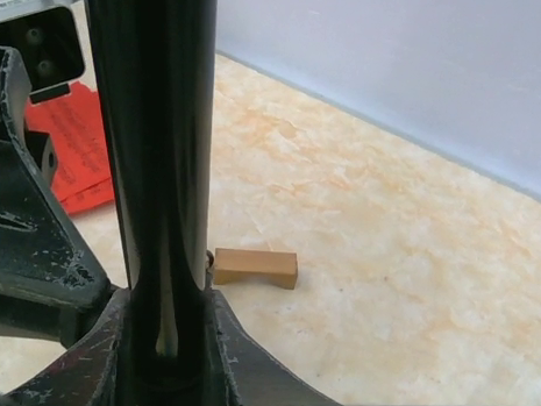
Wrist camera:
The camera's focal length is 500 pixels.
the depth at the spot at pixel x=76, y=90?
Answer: It's roughly 25.4 inches from the lens.
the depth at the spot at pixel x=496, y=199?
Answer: It's roughly 23.4 inches from the lens.
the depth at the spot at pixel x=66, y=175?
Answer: It's roughly 20.8 inches from the lens.
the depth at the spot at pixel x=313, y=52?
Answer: It's roughly 27.6 inches from the lens.
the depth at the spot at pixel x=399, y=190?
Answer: It's roughly 23.1 inches from the lens.
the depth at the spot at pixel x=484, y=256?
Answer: It's roughly 21.0 inches from the lens.
